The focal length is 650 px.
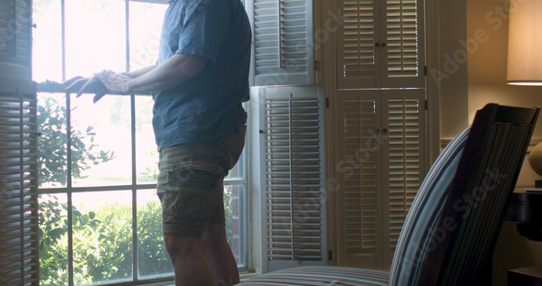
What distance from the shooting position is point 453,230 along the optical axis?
140 cm

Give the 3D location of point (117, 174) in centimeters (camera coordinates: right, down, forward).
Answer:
(-62, 13, 258)

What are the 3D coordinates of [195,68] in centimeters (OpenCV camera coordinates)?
(-25, -24, 211)

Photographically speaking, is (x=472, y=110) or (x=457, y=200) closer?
(x=457, y=200)

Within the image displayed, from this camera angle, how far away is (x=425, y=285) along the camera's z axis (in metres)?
1.41

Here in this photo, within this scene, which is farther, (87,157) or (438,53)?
(438,53)

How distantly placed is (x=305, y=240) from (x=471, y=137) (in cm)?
143

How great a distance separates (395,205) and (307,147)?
46 centimetres

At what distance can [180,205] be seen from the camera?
2097 mm

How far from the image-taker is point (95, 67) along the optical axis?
2.53m

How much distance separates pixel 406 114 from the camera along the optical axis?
2.84m

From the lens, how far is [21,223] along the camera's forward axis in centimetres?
210

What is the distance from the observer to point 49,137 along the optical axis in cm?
241

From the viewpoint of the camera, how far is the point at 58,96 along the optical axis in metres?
2.43

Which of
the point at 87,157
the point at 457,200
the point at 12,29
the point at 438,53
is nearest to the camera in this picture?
the point at 457,200

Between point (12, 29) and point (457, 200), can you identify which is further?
point (12, 29)

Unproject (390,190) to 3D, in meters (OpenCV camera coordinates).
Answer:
(0.51, 0.20, 2.81)

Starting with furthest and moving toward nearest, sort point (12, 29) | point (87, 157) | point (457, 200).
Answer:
point (87, 157), point (12, 29), point (457, 200)

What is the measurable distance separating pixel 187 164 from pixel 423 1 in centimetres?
139

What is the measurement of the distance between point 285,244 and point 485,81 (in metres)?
1.29

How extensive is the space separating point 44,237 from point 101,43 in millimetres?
780

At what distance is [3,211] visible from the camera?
202cm

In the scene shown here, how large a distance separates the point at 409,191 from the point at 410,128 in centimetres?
27
